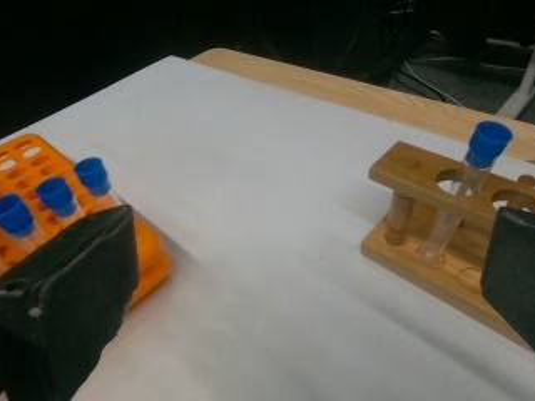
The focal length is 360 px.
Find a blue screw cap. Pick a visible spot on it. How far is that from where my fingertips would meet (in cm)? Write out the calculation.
Where the fingertips would meet: at (300, 221), depth ≈ 11.2 cm
Blue screw cap: at (91, 172), depth ≈ 20.3 cm
Ahead = object depth − fingertip depth = 20.3 − 11.2 = 9.1 cm
Right of the fingertips ≈ -11.0 cm
Down from the fingertips ≈ -2.2 cm
Straight-line distance = √(ahead² + right² + down²) = √(9.1² + (-11.0)² + (-2.2)²) = 14.4 cm
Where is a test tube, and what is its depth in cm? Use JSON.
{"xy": [7, 211], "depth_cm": 17.6}
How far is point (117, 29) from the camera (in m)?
1.10
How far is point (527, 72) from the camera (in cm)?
142.2
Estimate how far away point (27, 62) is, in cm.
90.9
